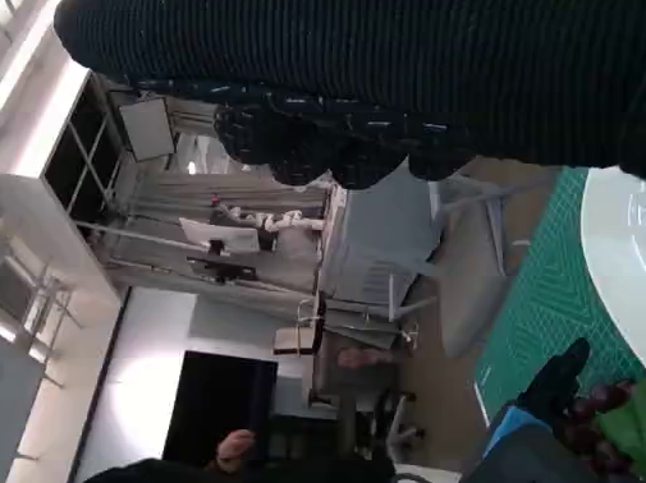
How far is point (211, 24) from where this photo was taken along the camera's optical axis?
7.5 centimetres

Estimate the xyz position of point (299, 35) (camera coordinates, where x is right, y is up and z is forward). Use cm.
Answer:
(-0.3, 2.9, 7.1)

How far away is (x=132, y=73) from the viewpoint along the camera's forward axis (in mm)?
81

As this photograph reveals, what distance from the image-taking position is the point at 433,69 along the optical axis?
0.220ft

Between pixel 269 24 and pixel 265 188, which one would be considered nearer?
pixel 269 24

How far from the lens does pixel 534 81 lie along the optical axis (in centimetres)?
6.4

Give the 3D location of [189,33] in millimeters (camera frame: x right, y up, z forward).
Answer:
(-20, 31, 76)

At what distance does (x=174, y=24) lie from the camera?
3.00 inches

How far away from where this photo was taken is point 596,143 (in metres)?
0.066

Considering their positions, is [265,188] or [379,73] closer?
[379,73]

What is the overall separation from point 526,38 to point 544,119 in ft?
0.033

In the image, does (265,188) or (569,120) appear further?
(265,188)

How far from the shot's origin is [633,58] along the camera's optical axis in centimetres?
5.9

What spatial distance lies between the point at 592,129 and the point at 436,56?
0.070 ft

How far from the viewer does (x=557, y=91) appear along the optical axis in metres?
0.063

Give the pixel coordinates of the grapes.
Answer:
(603, 401)

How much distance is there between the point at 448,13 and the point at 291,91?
0.079 ft
